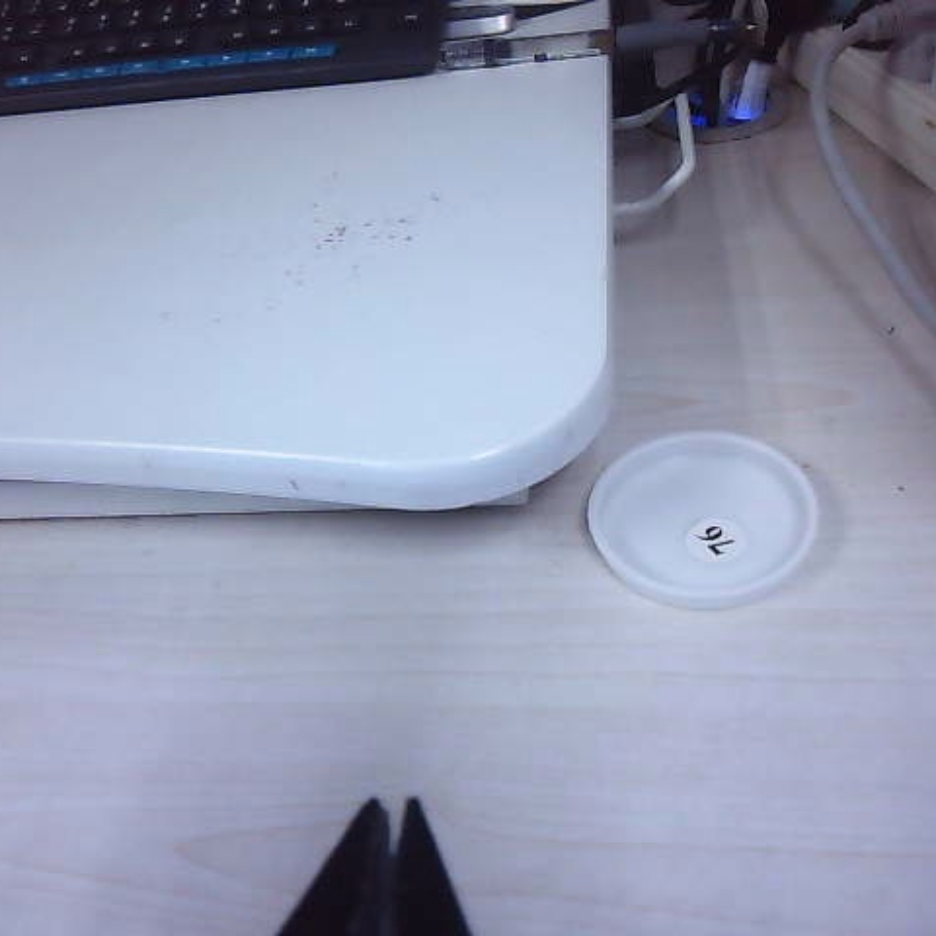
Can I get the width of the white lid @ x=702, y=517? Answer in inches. The width across the white lid @ x=702, y=517 works out to 2.8 in.
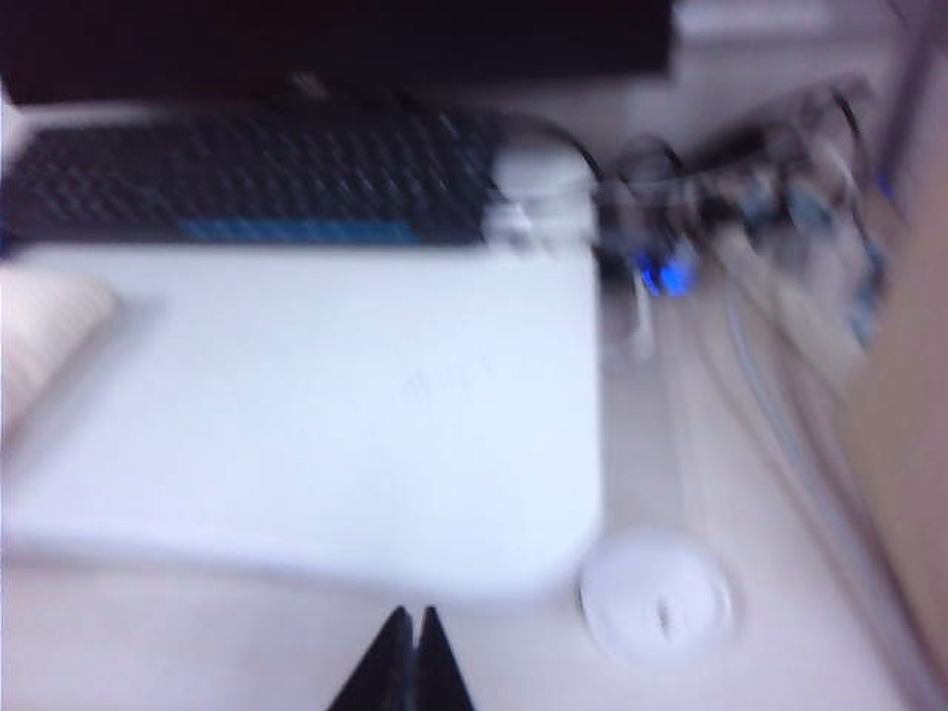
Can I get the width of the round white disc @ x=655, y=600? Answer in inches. The width across the round white disc @ x=655, y=600 works out to 2.8 in.
